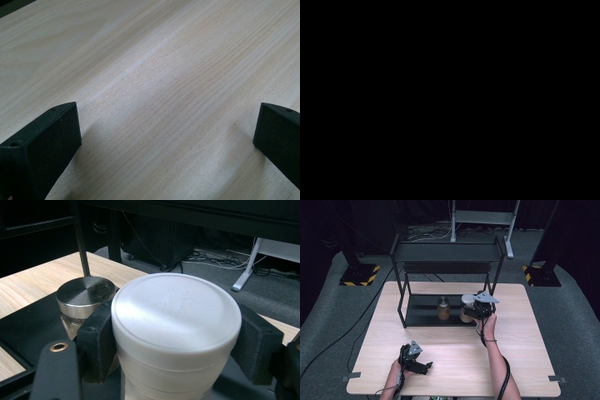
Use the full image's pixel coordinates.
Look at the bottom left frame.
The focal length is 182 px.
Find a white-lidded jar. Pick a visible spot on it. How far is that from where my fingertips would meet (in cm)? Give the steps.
Where the fingertips would meet: pixel (169, 310), depth ~ 11.2 cm
White-lidded jar: pixel (176, 325), depth ~ 7.1 cm
Ahead = object depth - fingertip depth = 7.1 - 11.2 = -4.1 cm
Right of the fingertips ~ 0.0 cm
Down from the fingertips ~ 0.3 cm
Total distance = sqrt(ahead**2 + right**2 + down**2) = sqrt((-4.1)**2 + 0.0**2 + 0.3**2) = 4.1 cm
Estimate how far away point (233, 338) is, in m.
0.069
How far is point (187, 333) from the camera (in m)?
0.068
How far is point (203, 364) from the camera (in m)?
0.067
